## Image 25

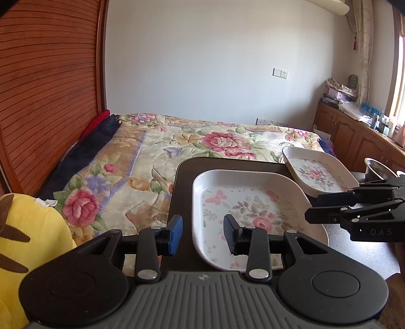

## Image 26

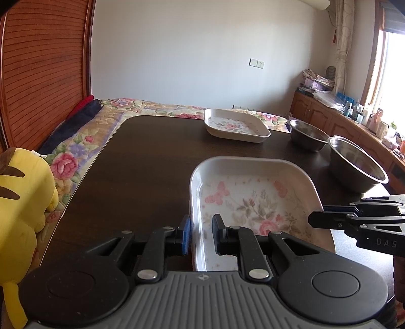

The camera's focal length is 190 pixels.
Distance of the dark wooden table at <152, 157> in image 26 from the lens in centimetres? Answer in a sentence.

The dark wooden table at <152, 157> in image 26 has a depth from the camera of 30.3 centimeters.

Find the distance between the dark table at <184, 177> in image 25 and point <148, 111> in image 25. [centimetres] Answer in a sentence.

Between the dark table at <184, 177> in image 25 and point <148, 111> in image 25, the distance is 184.1 centimeters.

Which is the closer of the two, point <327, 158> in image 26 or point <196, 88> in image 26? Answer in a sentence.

Of point <327, 158> in image 26 and point <196, 88> in image 26, the camera is closer to point <327, 158> in image 26.

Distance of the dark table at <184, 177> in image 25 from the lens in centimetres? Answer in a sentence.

By my estimate, the dark table at <184, 177> in image 25 is 28.2 centimeters from the camera.

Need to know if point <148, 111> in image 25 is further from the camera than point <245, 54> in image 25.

yes

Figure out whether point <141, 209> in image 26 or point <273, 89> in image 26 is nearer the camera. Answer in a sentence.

Of point <273, 89> in image 26 and point <141, 209> in image 26, the shallower in depth is point <141, 209> in image 26.

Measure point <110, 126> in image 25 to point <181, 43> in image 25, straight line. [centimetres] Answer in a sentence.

The actual distance between point <110, 126> in image 25 and point <181, 43> in image 25 is close to 124.3 centimeters.

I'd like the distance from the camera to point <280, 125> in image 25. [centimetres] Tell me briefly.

Point <280, 125> in image 25 is at a depth of 203.8 centimeters.

